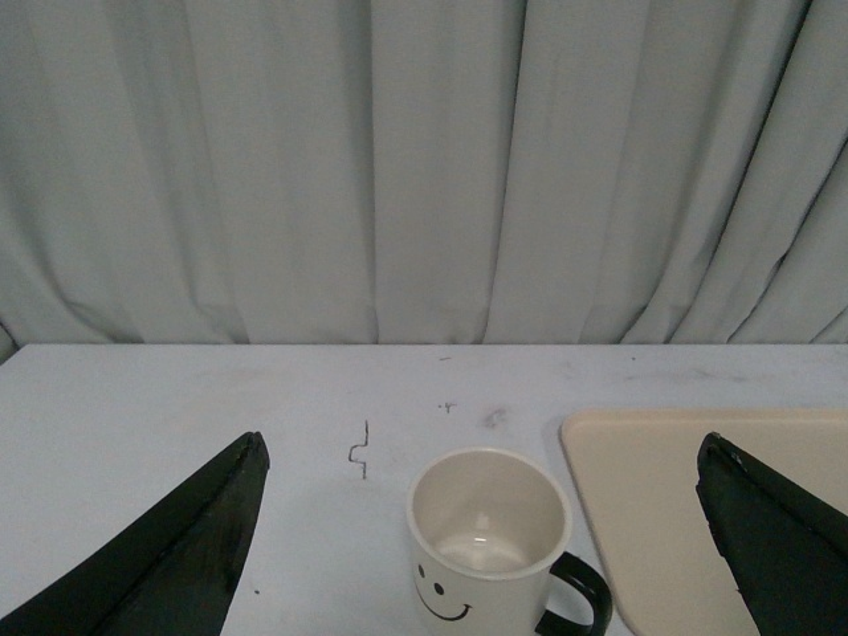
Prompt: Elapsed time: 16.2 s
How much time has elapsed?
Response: The elapsed time is 16.2 s.

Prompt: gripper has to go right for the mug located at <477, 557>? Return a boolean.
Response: True

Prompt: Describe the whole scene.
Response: A white mug with a smiley face and a black handle stands on a white tabletop, next to a flat beige tray or board with rounded corners. Pale grey curtains hang behind the table, and there are a few dark marks on its surface. Two dark gripper fingers reach in from the lower left and right.

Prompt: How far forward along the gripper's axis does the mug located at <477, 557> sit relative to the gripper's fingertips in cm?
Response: 16.1

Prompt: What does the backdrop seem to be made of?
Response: It seems to be made of fabric, hanging in folds like a curtain.

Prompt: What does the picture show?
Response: It shows a smiley-face mug and a beige tray-like item on a white table in front of grey curtains, with dark gripper fingers at the sides.

